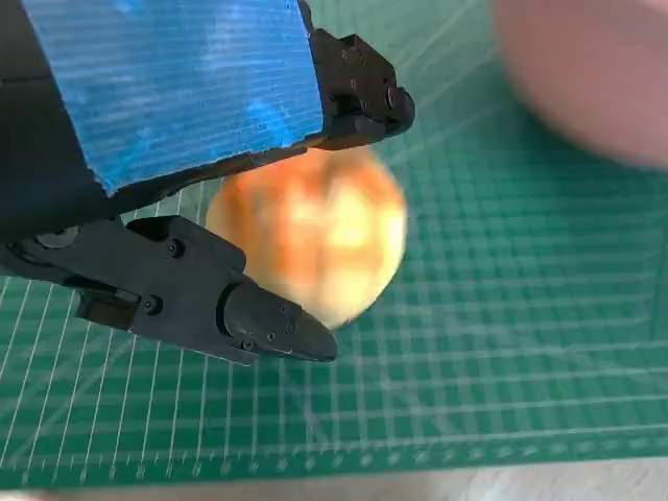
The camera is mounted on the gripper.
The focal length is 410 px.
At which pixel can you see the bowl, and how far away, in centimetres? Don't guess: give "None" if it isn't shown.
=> [594, 84], 14.6 cm
